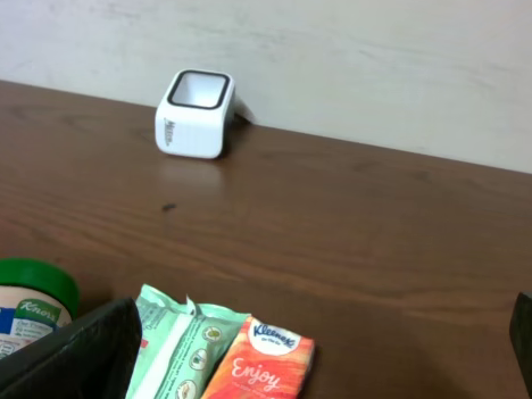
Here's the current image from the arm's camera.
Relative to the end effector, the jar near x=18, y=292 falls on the left.
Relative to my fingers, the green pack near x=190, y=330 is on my left.
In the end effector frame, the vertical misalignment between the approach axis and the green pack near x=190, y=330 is 0.110 meters down.
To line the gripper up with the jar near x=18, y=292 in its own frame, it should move 0.172 meters left and 0.067 meters down.
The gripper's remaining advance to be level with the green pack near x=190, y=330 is 0.108 meters.
